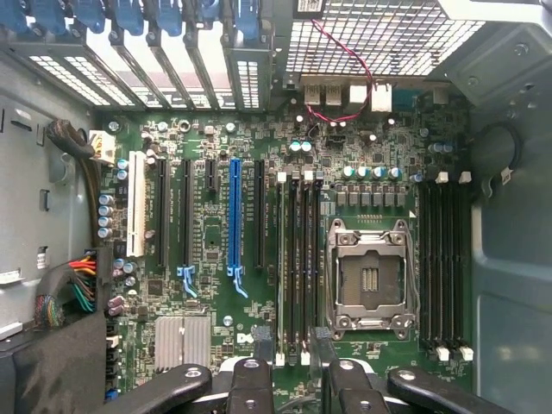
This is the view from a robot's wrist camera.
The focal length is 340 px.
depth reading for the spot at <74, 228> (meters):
0.267
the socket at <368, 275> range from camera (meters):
0.296
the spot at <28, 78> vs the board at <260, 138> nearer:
spot at <28, 78>
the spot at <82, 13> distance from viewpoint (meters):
0.175
